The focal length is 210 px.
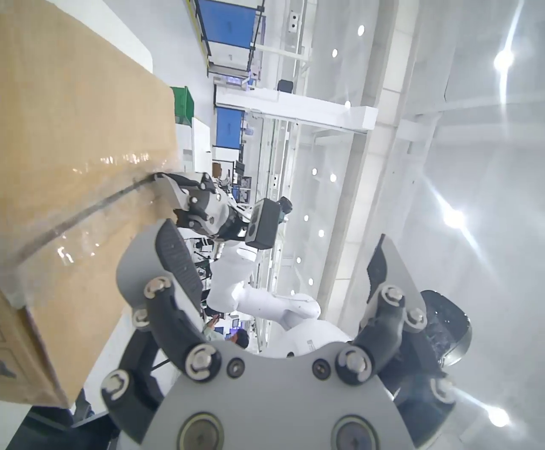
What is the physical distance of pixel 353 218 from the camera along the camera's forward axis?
17.826 ft

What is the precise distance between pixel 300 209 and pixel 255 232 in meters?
6.895

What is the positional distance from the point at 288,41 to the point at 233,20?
2725 mm

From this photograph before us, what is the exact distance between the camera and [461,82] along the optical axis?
326.8cm

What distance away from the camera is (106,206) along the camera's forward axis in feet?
0.530

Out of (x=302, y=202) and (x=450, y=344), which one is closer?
(x=450, y=344)

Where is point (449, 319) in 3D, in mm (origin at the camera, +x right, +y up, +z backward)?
(419, -232, -473)

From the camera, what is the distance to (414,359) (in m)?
0.068

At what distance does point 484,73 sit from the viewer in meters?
2.874

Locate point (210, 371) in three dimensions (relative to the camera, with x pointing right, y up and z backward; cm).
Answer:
(-1.8, -3.9, -5.3)

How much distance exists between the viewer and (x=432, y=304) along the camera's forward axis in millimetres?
518

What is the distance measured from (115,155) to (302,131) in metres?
6.815

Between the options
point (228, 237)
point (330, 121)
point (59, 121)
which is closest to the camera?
point (59, 121)

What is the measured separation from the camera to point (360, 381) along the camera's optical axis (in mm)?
51

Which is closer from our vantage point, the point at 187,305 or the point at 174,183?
the point at 187,305

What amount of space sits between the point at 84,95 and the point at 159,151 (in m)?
0.137

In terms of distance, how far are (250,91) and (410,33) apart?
3641mm

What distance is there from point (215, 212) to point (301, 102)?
5417 millimetres

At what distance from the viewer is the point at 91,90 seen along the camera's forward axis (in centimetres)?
13.1

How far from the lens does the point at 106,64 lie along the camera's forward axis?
0.462ft

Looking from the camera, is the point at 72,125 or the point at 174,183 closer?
the point at 72,125

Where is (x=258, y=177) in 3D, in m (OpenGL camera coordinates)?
(-0.635, 1.572, -6.817)

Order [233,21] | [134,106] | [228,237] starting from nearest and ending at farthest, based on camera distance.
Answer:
[134,106], [228,237], [233,21]
